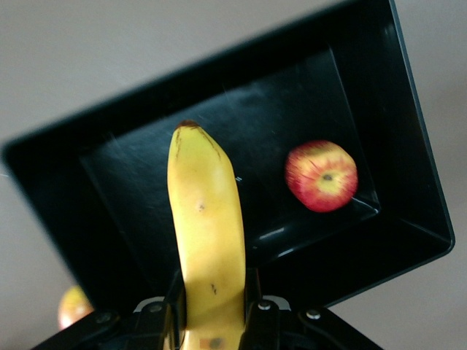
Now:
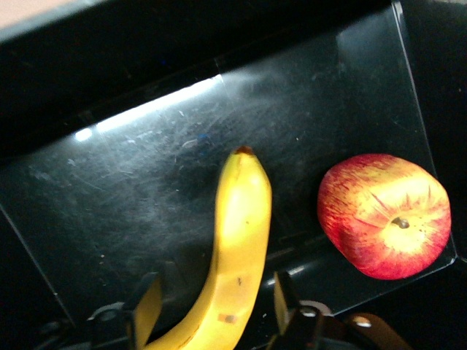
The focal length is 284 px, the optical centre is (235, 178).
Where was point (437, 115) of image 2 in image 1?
[359, 116]
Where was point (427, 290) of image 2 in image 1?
[359, 229]
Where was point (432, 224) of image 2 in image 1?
[345, 178]
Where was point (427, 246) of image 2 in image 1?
[343, 191]
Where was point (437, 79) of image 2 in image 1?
[356, 94]
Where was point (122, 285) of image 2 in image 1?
[163, 226]
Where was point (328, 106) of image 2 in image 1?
[292, 111]
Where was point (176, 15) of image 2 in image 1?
[205, 70]
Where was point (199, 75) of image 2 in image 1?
[211, 92]
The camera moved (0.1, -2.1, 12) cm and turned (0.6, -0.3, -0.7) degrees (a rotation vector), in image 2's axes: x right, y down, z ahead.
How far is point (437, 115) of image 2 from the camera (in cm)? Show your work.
Match in image 1: (359, 116)
Lens distortion: small
With the camera's turn undone = (359, 116) rotated by (-0.6, 0.3, 0.7) degrees = (361, 120)
Disparity in x = 361 − 437 = -76 px
Pixels from centre = 361 − 235 = 126 px
Depth = (focal length × move right − pixels from centre × move ahead) ÷ disparity = (284 × 0.1 − 126 × 12) ÷ (-76) = (28.4 − 1512) ÷ (-76) = -1483.6 ÷ (-76) = 19.5 cm
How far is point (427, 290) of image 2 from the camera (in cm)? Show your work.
Match in image 1: (359, 229)
Lens distortion: small
With the camera's turn undone = (359, 229) rotated by (-0.6, 0.3, 0.7) degrees = (360, 234)
Disparity in x = 360 − 427 = -67 px
Pixels from centre = 360 − 235 = 125 px
Depth = (focal length × move right − pixels from centre × move ahead) ÷ disparity = (284 × 0.1 − 125 × 12) ÷ (-67) = (28.4 − 1500) ÷ (-67) = -1471.6 ÷ (-67) = 22.0 cm
